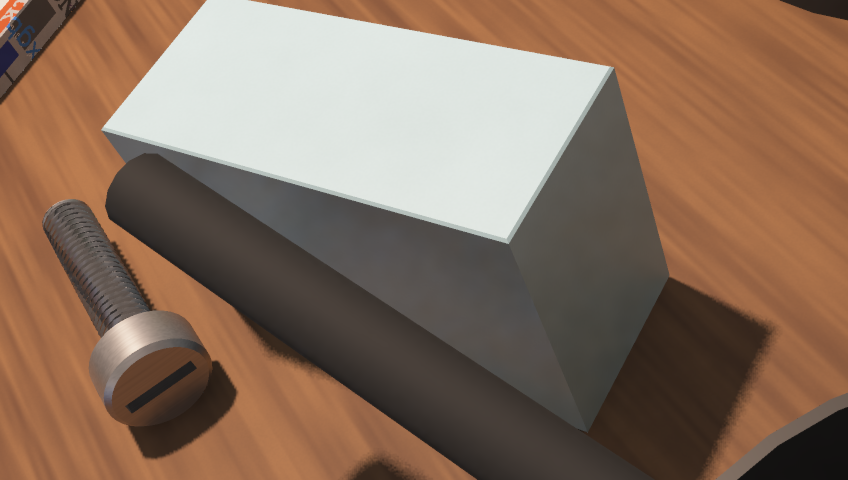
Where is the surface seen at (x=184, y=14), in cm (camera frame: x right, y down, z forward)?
(-11.0, -10.4, 57.2)

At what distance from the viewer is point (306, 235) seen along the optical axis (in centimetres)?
36.6

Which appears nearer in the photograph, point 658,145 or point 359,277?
point 359,277

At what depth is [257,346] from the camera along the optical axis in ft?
1.438

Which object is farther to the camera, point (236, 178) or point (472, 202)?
point (236, 178)

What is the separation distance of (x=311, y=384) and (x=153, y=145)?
0.101 m

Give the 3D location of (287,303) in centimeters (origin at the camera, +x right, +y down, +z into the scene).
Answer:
(-3.2, 1.5, 29.4)

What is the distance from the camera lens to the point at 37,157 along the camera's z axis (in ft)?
1.776

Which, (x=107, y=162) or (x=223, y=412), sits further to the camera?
(x=107, y=162)

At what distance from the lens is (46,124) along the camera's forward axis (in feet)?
1.816

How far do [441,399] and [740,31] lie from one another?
0.244 meters

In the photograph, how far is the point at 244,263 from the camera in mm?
301

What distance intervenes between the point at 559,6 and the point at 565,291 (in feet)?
0.630

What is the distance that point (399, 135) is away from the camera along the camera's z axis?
0.339 m

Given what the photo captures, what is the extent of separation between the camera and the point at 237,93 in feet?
1.217

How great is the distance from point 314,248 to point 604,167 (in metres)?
0.090

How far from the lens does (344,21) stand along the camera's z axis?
0.376 m

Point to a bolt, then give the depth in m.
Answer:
(136, 341), 0.405 m
